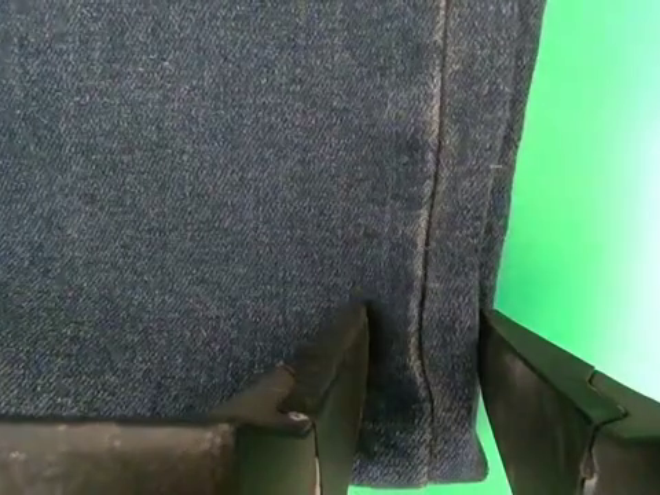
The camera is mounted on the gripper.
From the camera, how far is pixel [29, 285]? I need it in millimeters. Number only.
110

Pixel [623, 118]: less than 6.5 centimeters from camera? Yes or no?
No

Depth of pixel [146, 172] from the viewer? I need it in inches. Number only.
4.1

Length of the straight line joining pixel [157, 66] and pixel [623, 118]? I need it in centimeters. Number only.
10.9

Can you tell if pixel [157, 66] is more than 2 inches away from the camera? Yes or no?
Yes

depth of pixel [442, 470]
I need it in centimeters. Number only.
10.4

